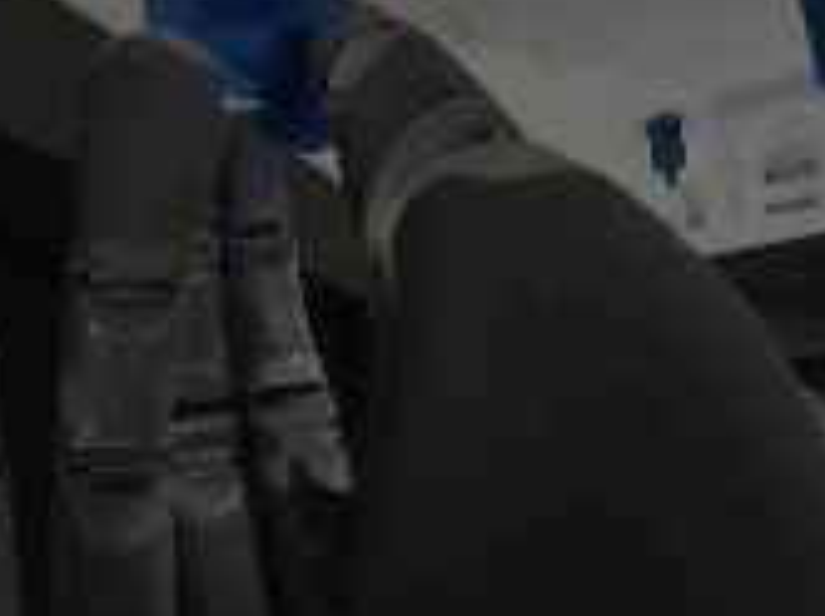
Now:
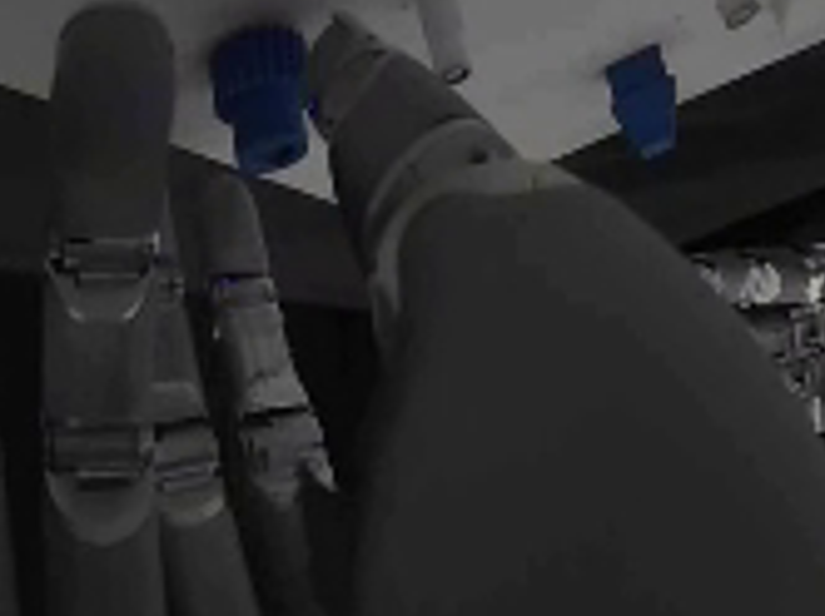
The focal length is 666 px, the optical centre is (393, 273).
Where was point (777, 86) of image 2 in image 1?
[775, 261]
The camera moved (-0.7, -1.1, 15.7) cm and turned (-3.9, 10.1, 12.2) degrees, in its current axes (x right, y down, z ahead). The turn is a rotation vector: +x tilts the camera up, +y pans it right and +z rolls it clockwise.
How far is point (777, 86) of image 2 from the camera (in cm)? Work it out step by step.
Match in image 1: (775, 261)
Lens distortion: too large to triangulate
Depth ~ 26.6 cm
